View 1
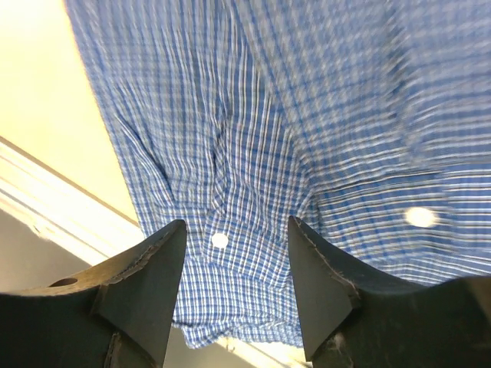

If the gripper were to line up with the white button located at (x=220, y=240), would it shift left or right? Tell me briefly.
Left for the white button located at (x=220, y=240).
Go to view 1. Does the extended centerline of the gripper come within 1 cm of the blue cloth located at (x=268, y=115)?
No
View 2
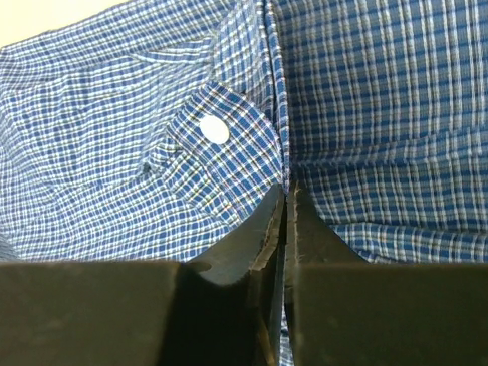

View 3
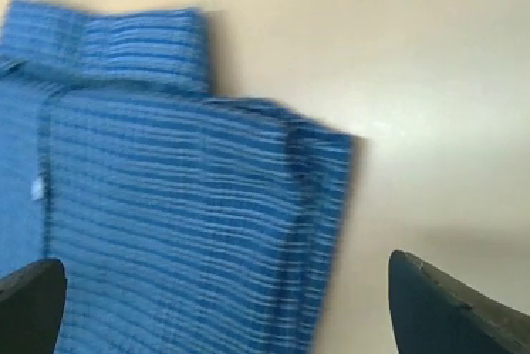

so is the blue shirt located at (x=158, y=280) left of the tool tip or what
Yes
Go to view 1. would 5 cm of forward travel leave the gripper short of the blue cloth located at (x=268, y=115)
Yes
